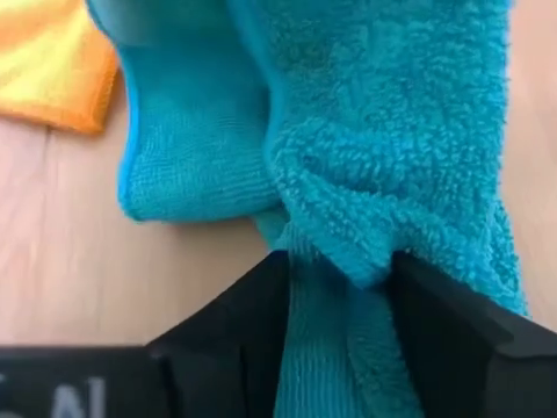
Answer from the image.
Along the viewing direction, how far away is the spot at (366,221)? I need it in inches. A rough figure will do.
Maybe 4 inches.

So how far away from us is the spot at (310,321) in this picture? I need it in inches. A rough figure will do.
The spot at (310,321) sits about 4 inches away.

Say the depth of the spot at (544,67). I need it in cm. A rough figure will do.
15 centimeters, roughly.

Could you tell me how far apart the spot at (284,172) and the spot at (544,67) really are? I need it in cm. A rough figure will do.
About 13 centimeters apart.

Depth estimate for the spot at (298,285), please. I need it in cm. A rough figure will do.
Close to 11 centimeters.

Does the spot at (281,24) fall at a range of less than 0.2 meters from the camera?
Yes

